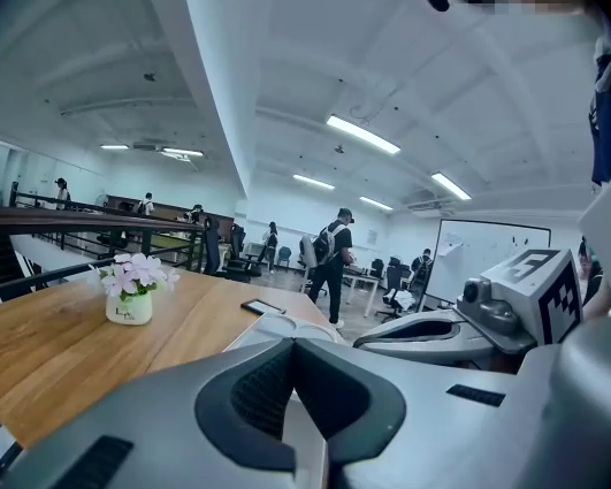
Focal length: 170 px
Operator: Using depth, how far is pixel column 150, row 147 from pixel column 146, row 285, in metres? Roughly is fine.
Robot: 6.13 metres
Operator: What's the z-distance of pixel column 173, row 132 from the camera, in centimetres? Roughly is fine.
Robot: 361 centimetres
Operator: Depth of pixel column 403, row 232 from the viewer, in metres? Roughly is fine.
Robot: 5.80 metres
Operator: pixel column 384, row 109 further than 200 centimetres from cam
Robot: yes
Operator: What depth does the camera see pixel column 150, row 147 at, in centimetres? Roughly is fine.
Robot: 369 centimetres
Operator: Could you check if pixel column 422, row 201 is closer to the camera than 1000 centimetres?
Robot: yes
